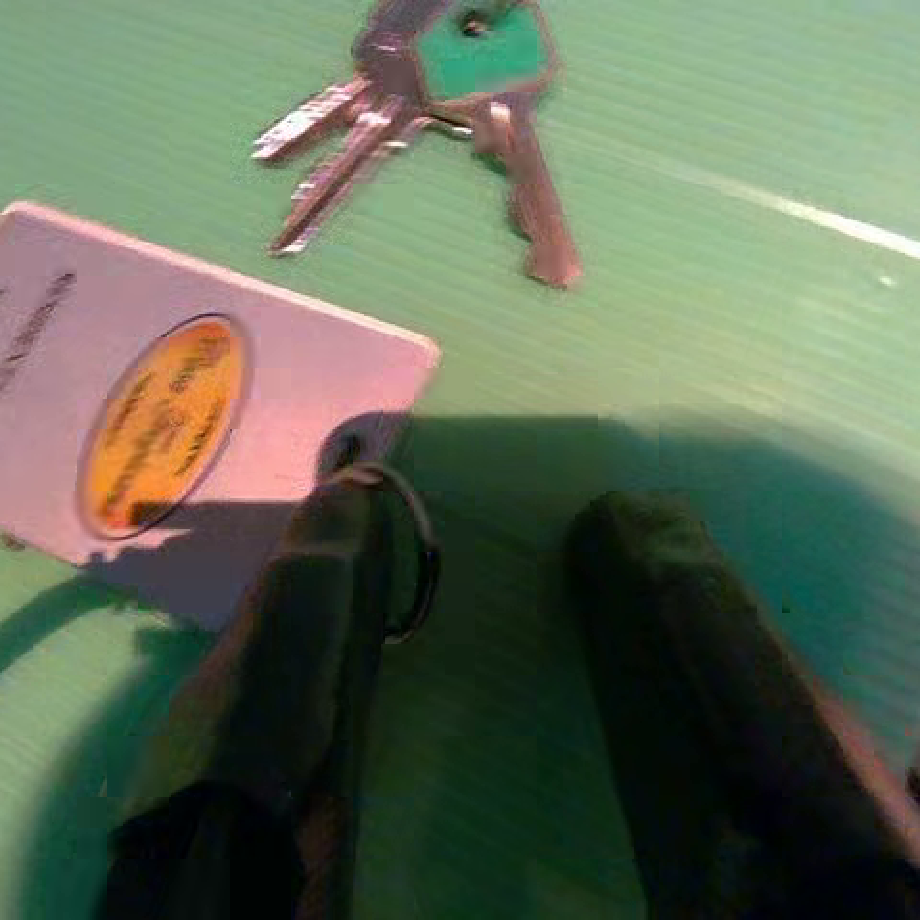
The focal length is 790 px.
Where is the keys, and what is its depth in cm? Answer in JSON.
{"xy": [436, 96], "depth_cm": 11.9}
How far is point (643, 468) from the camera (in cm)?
10.4
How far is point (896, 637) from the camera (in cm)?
9.4
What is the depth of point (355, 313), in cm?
11.7
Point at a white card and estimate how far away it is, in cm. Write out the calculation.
Position in the image: (129, 414)
Edges: (64, 558), (205, 263)
Apparent size = √((205 - 64)² + (558 - 263)²) = 327 px
Physical size ≈ 5.0 cm
Distance = focal length × physical size / apparent size = 790 × 5.0 / 327 = 12.1 cm
